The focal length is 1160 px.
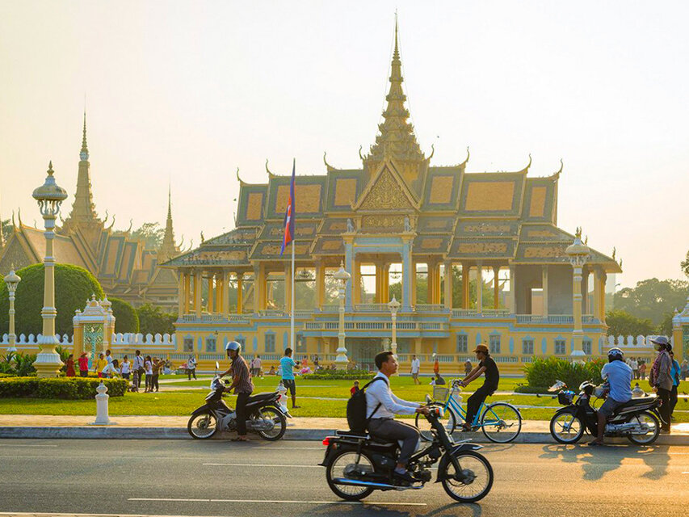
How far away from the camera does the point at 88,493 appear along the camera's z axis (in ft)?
42.3

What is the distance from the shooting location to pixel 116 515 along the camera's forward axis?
37.4 feet

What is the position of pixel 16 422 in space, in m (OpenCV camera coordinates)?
(-6.11, 3.05, 21.67)

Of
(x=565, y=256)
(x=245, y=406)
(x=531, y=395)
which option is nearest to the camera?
(x=245, y=406)

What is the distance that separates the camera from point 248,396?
757 inches

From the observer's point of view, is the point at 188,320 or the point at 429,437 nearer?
the point at 429,437

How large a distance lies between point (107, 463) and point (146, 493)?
3.00m

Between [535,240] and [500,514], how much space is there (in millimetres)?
55405

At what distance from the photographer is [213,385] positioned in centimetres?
1934

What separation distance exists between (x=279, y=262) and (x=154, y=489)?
189 ft

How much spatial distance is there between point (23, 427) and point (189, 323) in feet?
158

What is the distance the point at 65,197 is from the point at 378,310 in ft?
121

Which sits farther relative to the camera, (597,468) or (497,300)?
(497,300)

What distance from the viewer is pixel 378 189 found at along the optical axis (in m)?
68.2

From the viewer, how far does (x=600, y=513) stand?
38.6ft

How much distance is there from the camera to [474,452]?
498 inches

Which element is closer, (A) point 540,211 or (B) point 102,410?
(B) point 102,410

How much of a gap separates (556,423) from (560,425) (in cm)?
9

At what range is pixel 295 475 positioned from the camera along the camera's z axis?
1470cm

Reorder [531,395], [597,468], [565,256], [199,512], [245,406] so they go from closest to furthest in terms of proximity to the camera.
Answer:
[199,512] < [597,468] < [245,406] < [531,395] < [565,256]

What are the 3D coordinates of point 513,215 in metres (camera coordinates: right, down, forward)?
(9.89, -2.53, 68.19)

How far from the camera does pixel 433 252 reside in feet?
215

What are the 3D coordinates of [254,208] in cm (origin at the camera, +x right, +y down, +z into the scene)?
(-586, -322, 7531)
